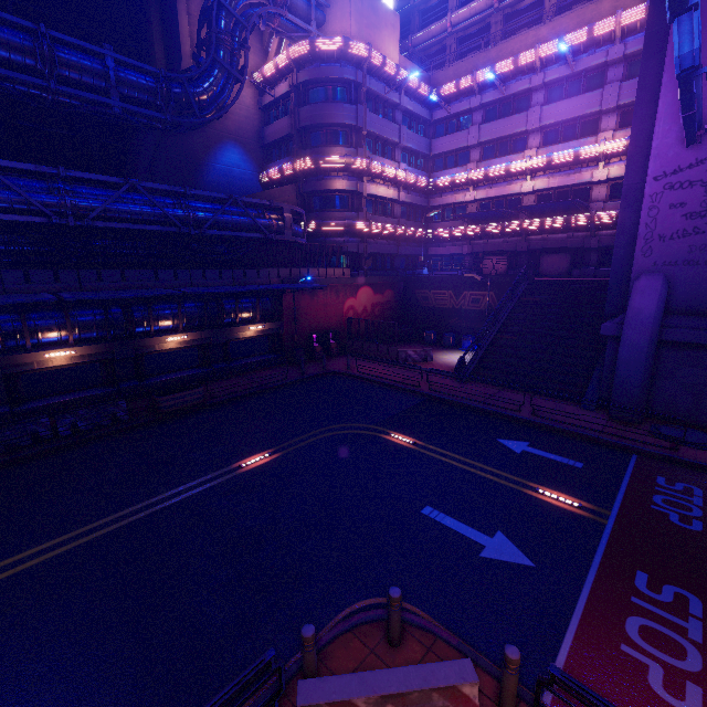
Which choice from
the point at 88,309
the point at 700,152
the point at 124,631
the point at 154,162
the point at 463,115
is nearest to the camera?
the point at 124,631

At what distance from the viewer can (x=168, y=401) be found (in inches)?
654

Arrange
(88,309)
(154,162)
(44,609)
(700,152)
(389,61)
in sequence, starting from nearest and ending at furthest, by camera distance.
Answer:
1. (44,609)
2. (700,152)
3. (88,309)
4. (154,162)
5. (389,61)

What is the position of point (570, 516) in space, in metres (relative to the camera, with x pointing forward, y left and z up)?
(9.62, -5.91, -4.44)

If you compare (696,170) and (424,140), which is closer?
(696,170)

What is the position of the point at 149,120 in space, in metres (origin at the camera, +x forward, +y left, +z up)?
(20.02, 11.54, 13.17)

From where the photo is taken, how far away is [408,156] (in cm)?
3322

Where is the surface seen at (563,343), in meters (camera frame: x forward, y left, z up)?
(20.47, -12.19, 0.61)

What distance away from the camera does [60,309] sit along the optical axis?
1655 centimetres

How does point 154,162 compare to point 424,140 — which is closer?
point 154,162

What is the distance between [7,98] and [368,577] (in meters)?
43.5

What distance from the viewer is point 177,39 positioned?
83.3 feet

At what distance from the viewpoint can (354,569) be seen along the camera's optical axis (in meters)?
8.00

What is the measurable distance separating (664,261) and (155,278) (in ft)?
78.0

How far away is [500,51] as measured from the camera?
29.7m

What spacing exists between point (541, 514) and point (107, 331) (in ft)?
65.2

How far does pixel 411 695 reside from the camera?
15.6ft

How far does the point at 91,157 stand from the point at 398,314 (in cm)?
3150

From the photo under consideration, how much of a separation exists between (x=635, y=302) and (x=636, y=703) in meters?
14.1

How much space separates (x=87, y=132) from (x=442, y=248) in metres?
34.6

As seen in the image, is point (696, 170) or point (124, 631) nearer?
point (124, 631)

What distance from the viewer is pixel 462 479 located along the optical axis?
1137 centimetres

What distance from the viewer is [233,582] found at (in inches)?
303
